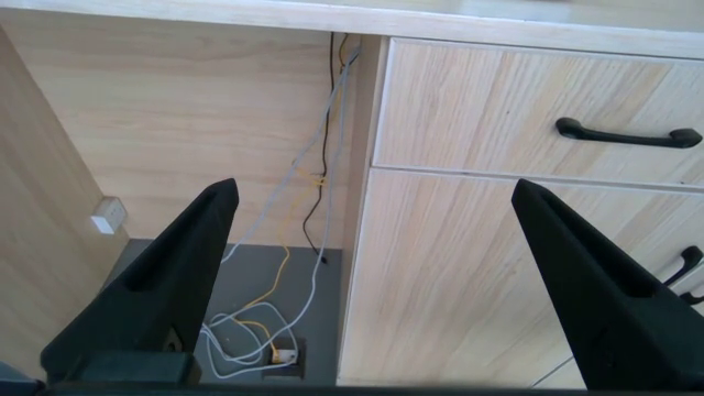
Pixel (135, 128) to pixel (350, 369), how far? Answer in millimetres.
Approx. 785 mm
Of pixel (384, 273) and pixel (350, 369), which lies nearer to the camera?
Pixel (384, 273)
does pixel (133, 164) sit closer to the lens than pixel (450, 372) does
No
